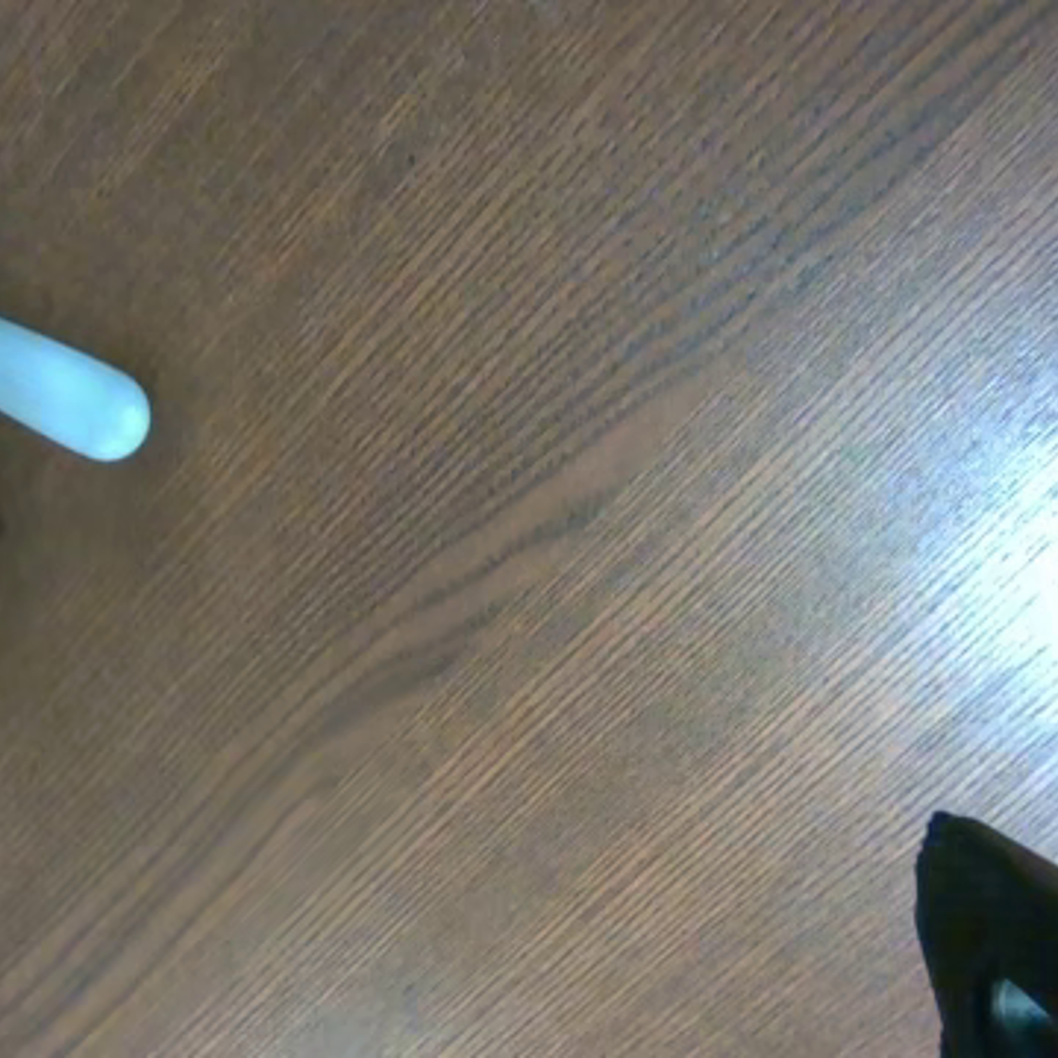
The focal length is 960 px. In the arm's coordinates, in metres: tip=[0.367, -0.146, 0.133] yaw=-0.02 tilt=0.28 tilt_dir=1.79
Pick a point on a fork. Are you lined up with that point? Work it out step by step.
Fork: at (69, 395)
Spot straight below the gripper: (450, 579)
Offset right in the image ≈ -0.090 m
Offset up in the image ≈ 0.044 m
Image right, in the arm's axes = (cos(yaw), sin(yaw)) = (cos(-0.02), sin(-0.02)) = (1.000, -0.020)
Image up, in the arm's axes = (-sin(yaw), cos(yaw)) = (0.020, 1.000)
Move = offset right × image right + offset up × image up = -0.090 × (1.000, -0.020) + 0.044 × (0.020, 1.000) = (-0.089, 0.046) m
Goal = tip + move = (0.367, -0.146) + (-0.089, 0.046) = (0.278, -0.100) m
Distance to move = √((-0.089)² + 0.046²) = 0.100 m
Lined up (within 0.02 m)? 0.100 ≥ 0.02, so no
